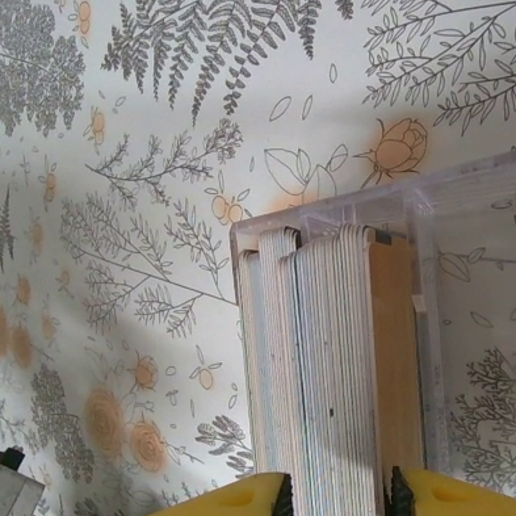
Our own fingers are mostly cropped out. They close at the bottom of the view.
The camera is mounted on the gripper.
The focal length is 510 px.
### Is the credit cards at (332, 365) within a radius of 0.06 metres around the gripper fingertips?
yes

